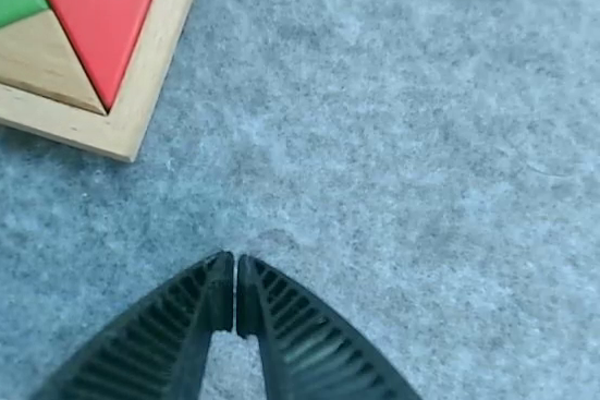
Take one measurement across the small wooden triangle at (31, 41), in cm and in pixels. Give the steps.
Actual size ≈ 2.2 cm
Edges: (17, 87), (40, 13)
Apparent size = √((40 − 17)² + (87 − 13)²) = 77 px
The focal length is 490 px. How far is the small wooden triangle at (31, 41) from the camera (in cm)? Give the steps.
Depth = focal length × actual size / apparent size = 490 × 2.2 / 77 = 14.0 cm
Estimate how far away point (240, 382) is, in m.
0.134
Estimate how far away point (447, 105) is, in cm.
16.1
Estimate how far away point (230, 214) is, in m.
0.143
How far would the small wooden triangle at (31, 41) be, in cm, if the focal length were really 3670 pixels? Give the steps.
Depth = focal length × actual size / apparent size = 3670 × 2.2 / 77 = 104.9 cm
